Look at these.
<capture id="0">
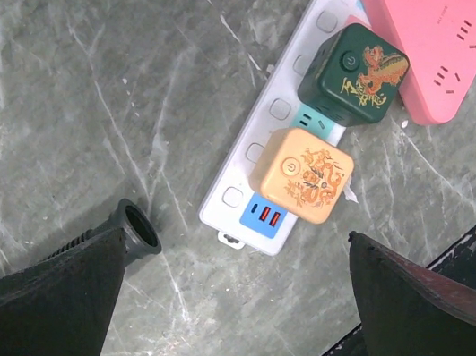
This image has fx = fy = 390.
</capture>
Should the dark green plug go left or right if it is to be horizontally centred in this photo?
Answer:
Left.
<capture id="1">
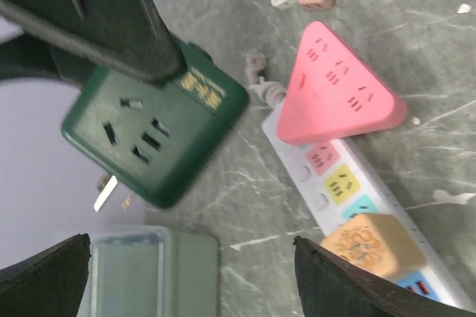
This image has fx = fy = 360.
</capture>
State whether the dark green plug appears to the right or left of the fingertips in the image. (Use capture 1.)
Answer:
Left.
